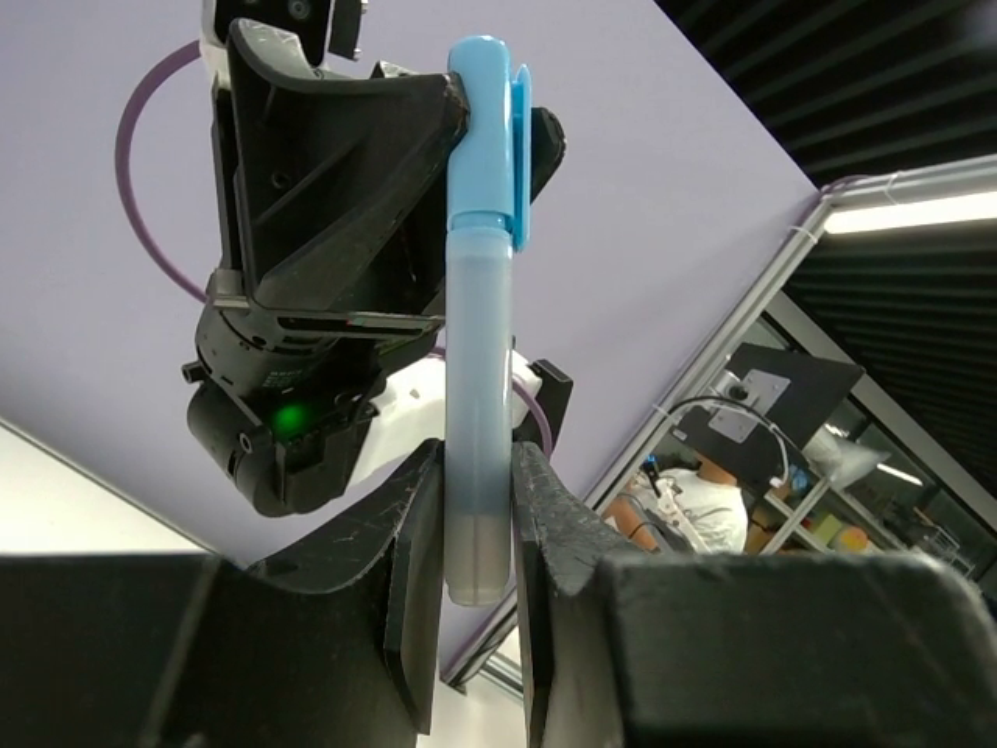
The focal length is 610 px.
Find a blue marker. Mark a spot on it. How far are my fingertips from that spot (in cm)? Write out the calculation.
Where the fingertips would meet: pixel (479, 449), depth ≈ 14.9 cm
Blue marker: pixel (489, 162), depth ≈ 12.9 cm
Forward = object depth - fingertip depth = 12.9 - 14.9 = -2.0 cm
Right of the fingertips ≈ 0.3 cm
Down from the fingertips ≈ -6.3 cm
Distance = √(forward² + right² + down²) = √((-2.0)² + 0.3² + (-6.3)²) = 6.6 cm
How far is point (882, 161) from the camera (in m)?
2.583
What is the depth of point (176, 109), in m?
0.734
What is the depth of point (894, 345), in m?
4.377
